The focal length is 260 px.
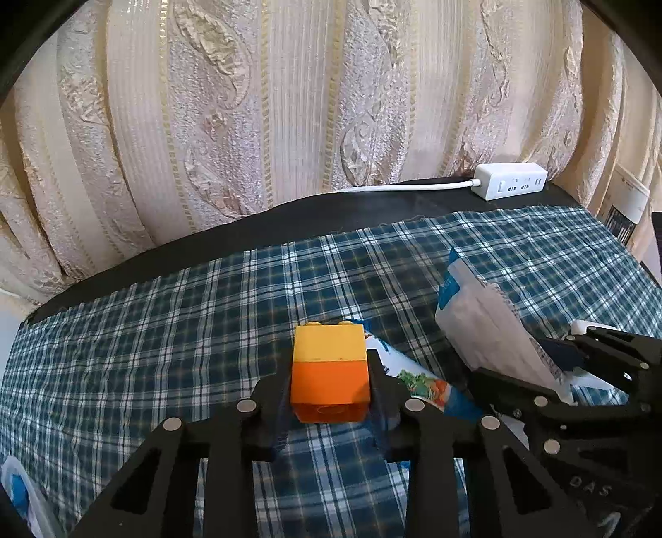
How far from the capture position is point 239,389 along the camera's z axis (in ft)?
0.49

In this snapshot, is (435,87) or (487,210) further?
(487,210)

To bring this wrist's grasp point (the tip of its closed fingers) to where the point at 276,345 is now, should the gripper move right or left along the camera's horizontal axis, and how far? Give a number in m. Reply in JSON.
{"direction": "left", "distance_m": 0.038}

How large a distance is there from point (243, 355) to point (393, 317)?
109mm

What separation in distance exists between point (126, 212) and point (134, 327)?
0.13 metres

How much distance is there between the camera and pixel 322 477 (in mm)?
110

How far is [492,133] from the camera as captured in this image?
0.834ft

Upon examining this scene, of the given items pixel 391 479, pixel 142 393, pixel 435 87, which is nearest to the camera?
pixel 391 479

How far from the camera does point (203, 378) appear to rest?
155 millimetres

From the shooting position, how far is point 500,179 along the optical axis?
0.878ft

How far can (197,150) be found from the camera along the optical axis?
0.20m

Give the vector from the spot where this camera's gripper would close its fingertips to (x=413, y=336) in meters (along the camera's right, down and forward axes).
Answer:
(0.055, -0.003, 0.036)

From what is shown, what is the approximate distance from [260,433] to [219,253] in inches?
8.64

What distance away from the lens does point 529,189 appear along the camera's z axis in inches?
11.80

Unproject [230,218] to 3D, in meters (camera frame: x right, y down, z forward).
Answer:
(-0.123, -0.087, 0.282)

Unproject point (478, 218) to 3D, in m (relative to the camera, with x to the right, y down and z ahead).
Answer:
(0.171, -0.084, 0.255)

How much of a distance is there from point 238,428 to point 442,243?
23.2cm

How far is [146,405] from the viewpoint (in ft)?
0.46

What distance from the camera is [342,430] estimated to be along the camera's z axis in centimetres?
12.9

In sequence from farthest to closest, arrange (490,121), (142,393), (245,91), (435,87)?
1. (490,121)
2. (435,87)
3. (245,91)
4. (142,393)

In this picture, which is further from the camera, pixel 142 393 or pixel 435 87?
pixel 435 87

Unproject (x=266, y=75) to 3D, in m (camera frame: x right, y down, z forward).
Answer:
(-0.060, -0.194, 0.164)

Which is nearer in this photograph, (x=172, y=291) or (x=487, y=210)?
(x=172, y=291)

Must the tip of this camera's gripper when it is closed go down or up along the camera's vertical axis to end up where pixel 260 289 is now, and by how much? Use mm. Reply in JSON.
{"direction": "up", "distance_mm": 35}

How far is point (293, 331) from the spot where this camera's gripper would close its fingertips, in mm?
55

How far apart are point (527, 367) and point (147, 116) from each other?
14.03 inches

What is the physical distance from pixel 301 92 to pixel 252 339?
22.4 centimetres
